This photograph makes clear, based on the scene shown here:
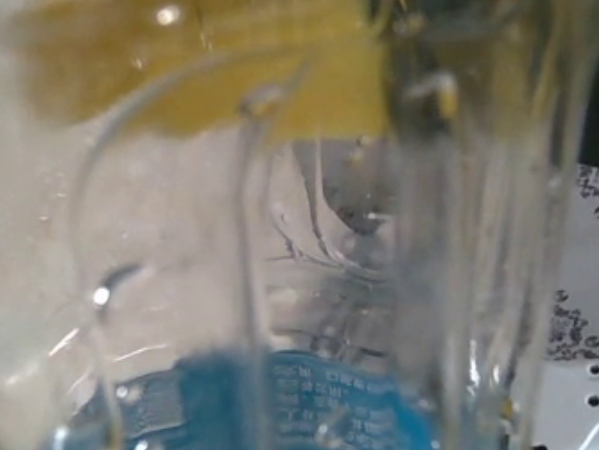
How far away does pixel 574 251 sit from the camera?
678 millimetres

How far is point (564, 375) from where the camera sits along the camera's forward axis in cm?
39.2

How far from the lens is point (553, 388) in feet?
1.283

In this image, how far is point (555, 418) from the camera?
383 millimetres

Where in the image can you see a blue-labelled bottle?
[264,251]
